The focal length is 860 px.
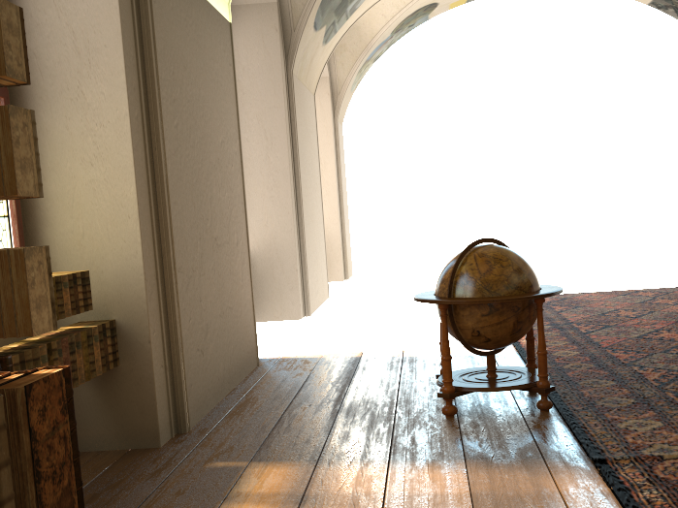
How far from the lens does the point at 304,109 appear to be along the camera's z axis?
16143 millimetres

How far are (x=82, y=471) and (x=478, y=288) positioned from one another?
3.30m

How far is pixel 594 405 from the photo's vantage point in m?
6.88

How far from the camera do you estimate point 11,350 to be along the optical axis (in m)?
5.34

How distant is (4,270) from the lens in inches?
103

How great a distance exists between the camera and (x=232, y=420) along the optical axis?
7508 mm

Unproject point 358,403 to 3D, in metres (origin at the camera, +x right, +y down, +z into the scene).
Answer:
(0.18, 1.36, 7.77)

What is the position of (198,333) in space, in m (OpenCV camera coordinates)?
(-1.25, 0.72, 7.76)

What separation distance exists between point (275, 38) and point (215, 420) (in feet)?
27.7

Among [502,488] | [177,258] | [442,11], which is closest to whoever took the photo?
[502,488]

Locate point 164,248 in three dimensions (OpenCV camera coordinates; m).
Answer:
(-1.41, -0.04, 7.10)

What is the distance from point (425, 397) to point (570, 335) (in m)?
3.47

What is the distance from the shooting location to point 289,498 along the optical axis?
526 centimetres

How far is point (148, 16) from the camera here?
703cm

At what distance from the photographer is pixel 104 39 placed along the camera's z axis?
6.64 meters

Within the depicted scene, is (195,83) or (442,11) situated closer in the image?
(195,83)

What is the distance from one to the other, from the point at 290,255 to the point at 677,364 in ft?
24.9

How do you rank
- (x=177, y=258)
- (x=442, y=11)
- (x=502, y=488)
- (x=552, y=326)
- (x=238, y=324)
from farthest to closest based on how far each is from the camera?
1. (x=442, y=11)
2. (x=552, y=326)
3. (x=238, y=324)
4. (x=177, y=258)
5. (x=502, y=488)

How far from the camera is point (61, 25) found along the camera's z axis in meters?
6.67

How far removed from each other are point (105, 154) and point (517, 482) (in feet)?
12.7

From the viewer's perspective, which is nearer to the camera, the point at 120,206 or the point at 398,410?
the point at 120,206

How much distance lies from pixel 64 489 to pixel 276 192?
11924 mm
